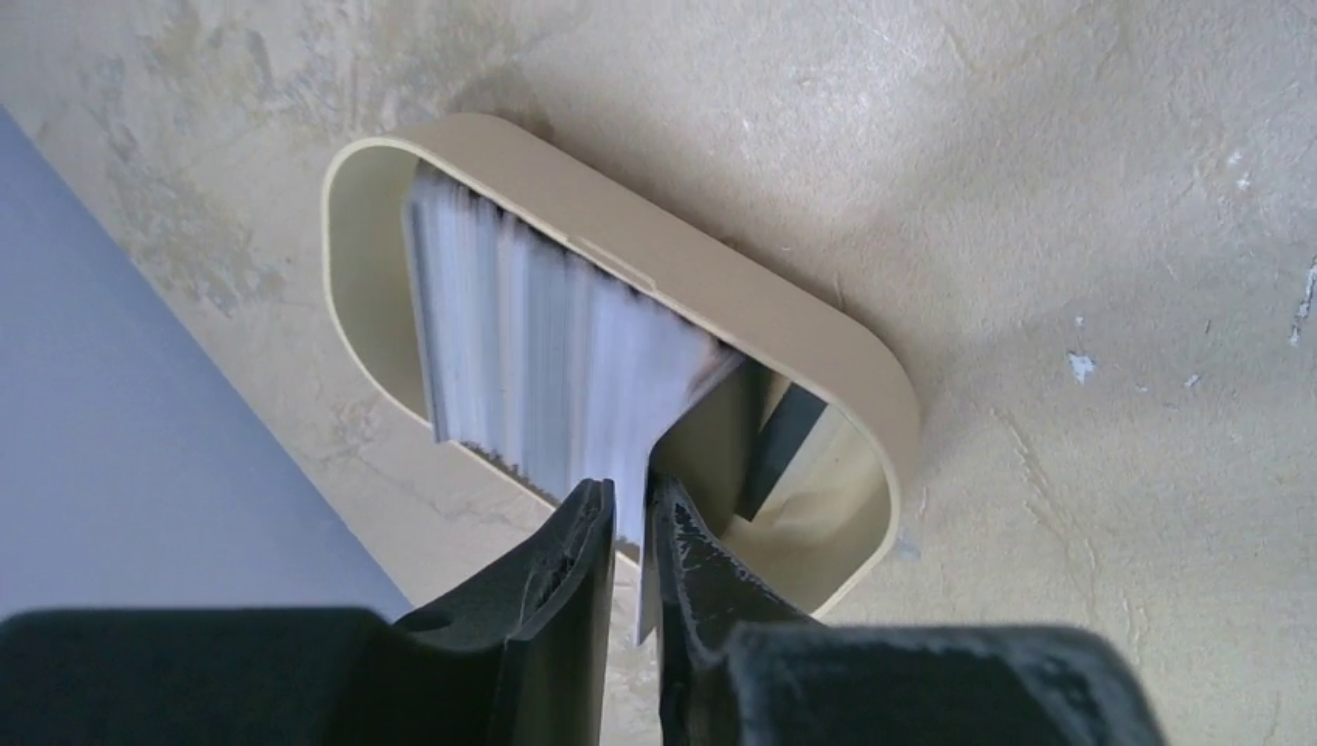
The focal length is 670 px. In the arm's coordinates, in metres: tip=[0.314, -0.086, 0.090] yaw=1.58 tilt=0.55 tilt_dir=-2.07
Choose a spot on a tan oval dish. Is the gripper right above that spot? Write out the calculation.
Tan oval dish: pixel (816, 536)
Where the gripper would land: (662, 458)
Offset right in the image ≈ 0.031 m
Offset up in the image ≈ -0.052 m
Image right, in the arm's axes = (cos(yaw), sin(yaw)) = (cos(1.58), sin(1.58)) = (-0.009, 1.000)
Image up, in the arm's axes = (-sin(yaw), cos(yaw)) = (-1.000, -0.009)
Move = offset right × image right + offset up × image up = 0.031 × (-0.009, 1.000) + (-0.052) × (-1.000, -0.009) = (0.052, 0.031) m
Target = tip + move = (0.314, -0.086) + (0.052, 0.031) = (0.366, -0.055) m
Length of the move = √(0.052² + 0.031²) = 0.061 m
Lined up (within 0.02 m)? 0.061 ≥ 0.02, so no
